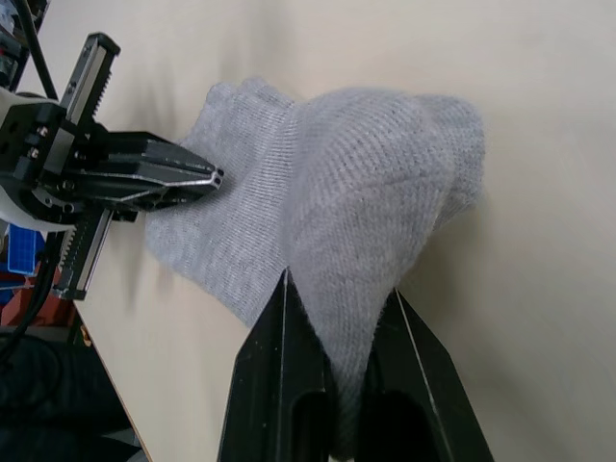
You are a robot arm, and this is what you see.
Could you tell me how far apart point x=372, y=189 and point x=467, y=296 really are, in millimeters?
58 millimeters

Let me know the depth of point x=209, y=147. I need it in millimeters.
172 millimeters

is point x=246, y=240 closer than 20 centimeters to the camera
yes

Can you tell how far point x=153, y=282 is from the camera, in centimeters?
21 centimeters

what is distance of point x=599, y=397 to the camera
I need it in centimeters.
8 centimeters

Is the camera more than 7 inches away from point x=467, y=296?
no

